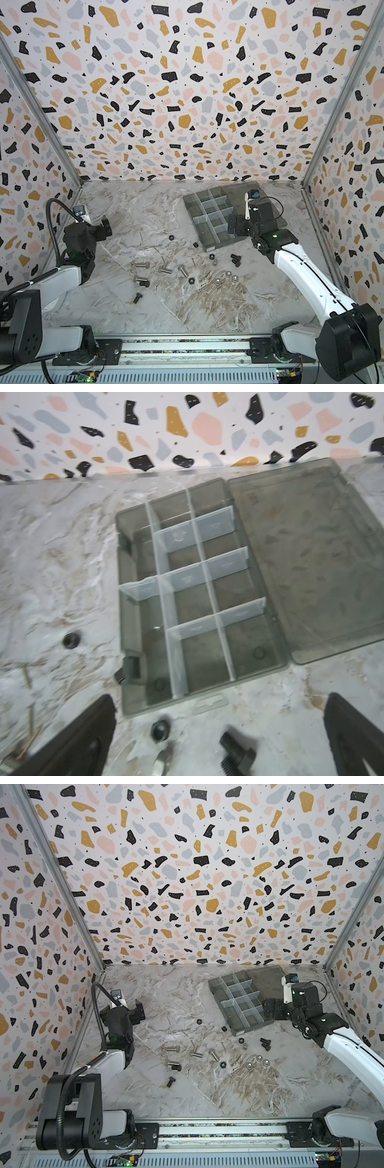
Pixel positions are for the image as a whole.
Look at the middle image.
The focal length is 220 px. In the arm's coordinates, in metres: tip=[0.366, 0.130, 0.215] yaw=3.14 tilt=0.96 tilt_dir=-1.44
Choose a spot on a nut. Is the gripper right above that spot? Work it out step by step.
Nut: pixel (159, 730)
Where the gripper would land: (248, 703)
Gap right in the image ≈ -0.111 m
Gap up in the image ≈ -0.026 m
Image right, in the arm's axes = (cos(yaw), sin(yaw)) = (cos(3.14), sin(3.14)) = (-1.000, 0.002)
Image up, in the arm's axes = (-sin(yaw), cos(yaw)) = (-0.002, -1.000)
Move = gap right · image right + gap up · image up = -0.111 · (-1.000, 0.002) + (-0.026) · (-0.002, -1.000) = (0.111, 0.026) m
Target = tip + move = (0.366, 0.130) + (0.111, 0.026) = (0.477, 0.156) m
Distance to move = √(0.111² + 0.026²) = 0.114 m
Lined up (within 0.02 m)? 0.114 ≥ 0.02, so no
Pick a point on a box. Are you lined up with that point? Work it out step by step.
Box: pixel (206, 658)
Where the gripper would land: (248, 703)
Gap right in the image ≈ -0.053 m
Gap up in the image ≈ 0.052 m
Image right, in the arm's axes = (cos(yaw), sin(yaw)) = (cos(3.14), sin(3.14)) = (-1.000, 0.002)
Image up, in the arm's axes = (-sin(yaw), cos(yaw)) = (-0.002, -1.000)
Move = gap right · image right + gap up · image up = -0.053 · (-1.000, 0.002) + 0.052 · (-0.002, -1.000) = (0.053, -0.052) m
Target = tip + move = (0.366, 0.130) + (0.053, -0.052) = (0.419, 0.078) m
Distance to move = √(0.053² + (-0.052)²) = 0.074 m
Lined up (within 0.02 m)? 0.074 ≥ 0.02, so no
